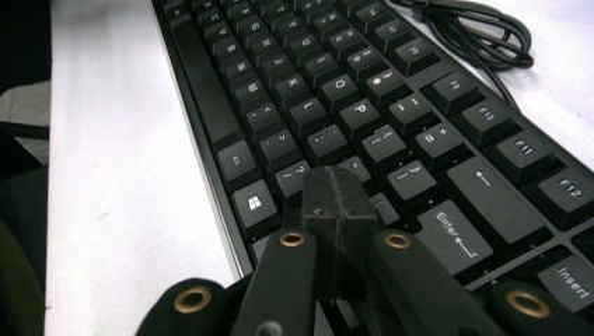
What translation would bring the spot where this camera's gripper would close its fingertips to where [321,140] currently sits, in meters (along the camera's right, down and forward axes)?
(0.002, -0.018, 0.019)

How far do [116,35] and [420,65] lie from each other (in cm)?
23.6

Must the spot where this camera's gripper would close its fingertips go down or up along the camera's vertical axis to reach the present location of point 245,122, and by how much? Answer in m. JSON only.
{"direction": "up", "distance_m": 0.029}

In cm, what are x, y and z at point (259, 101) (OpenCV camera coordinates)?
(-1.8, -3.3, 15.2)

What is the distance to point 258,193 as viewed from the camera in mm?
126

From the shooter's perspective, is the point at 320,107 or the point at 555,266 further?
the point at 320,107

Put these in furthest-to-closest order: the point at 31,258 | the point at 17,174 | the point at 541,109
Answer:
the point at 17,174 → the point at 31,258 → the point at 541,109

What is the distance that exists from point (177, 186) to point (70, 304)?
0.069 meters

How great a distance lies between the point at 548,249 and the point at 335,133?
8.4 centimetres

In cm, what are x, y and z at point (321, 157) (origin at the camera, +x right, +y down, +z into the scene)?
(1.0, -0.4, 12.8)

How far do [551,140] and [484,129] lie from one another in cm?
2.3

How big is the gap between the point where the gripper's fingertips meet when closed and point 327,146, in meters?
0.024

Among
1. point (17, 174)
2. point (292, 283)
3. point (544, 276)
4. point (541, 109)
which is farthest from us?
point (17, 174)

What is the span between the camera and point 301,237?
67 mm

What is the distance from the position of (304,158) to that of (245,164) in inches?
1.03

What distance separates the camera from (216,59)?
0.179 meters

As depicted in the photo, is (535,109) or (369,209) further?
(535,109)

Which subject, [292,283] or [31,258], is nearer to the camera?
[292,283]

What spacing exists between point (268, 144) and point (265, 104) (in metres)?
0.025

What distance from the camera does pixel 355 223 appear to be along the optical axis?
0.069 meters

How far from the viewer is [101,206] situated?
6.36 inches

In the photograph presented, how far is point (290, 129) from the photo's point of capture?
0.474 feet

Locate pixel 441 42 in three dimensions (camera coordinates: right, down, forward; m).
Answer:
(0.083, -0.072, 0.173)

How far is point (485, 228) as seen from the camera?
0.102 metres

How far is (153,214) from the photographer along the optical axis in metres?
0.153

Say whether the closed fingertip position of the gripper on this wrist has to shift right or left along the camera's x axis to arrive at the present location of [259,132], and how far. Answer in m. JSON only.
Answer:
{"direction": "left", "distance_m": 0.026}

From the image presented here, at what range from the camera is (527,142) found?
0.364 ft
